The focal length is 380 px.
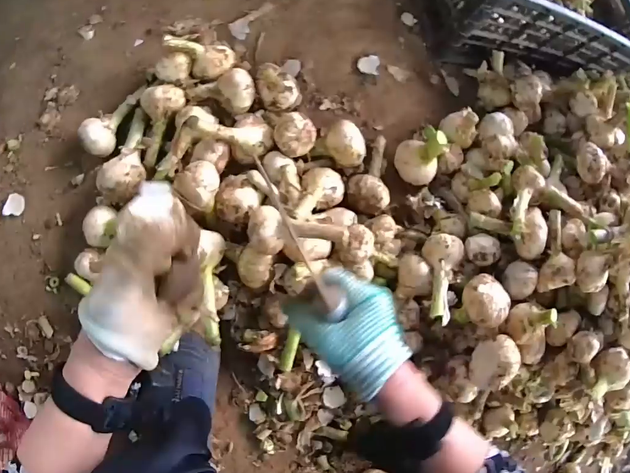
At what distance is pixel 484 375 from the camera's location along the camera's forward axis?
16.39 inches

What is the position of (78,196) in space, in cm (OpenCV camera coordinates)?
(-34.2, -6.3, 46.7)

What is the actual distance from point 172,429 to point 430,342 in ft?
1.194

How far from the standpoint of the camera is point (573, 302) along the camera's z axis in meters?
0.466

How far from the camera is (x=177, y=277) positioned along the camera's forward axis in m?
0.263

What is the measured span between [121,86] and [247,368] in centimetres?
45.9

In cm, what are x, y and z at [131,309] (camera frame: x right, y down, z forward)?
(-11.4, 4.5, 21.1)

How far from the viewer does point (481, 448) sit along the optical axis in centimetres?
26.2

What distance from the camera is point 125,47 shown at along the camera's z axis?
1.576 feet

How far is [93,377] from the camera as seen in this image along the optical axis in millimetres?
214

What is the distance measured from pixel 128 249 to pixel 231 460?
1.488ft

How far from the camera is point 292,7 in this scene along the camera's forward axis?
0.530 meters

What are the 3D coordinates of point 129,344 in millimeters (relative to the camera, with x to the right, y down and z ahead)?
(-120, 70, 215)

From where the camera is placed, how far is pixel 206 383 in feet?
1.464

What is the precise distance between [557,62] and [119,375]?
0.823 m

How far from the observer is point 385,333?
0.291 meters
